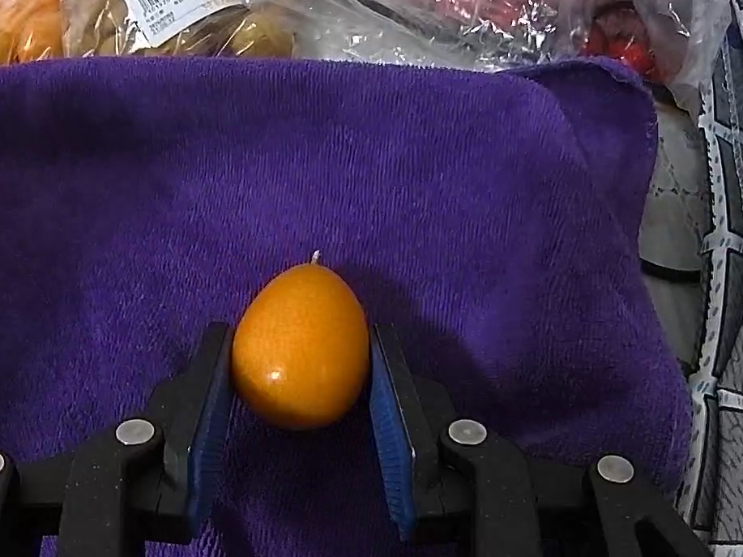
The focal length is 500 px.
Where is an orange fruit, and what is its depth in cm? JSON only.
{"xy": [301, 337], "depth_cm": 10.2}
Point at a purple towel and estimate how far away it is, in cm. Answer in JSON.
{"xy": [68, 220], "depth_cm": 16.0}
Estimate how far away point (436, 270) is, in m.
0.134
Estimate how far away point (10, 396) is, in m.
0.124
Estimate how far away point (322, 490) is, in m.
0.106
